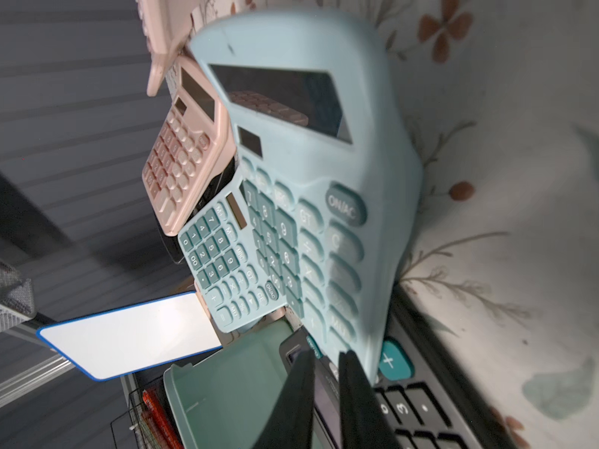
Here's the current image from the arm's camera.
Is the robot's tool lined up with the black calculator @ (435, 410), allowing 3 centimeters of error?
No
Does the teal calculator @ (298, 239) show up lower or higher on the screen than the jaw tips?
Higher
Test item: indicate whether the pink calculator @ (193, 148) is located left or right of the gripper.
Left
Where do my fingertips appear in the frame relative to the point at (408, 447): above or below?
Above
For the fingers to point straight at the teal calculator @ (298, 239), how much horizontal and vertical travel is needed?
Left 1.5 centimeters and up 2.6 centimeters
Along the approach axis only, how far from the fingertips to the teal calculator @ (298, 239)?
Approximately 4.2 centimeters
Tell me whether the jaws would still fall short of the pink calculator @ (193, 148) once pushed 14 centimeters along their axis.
Yes
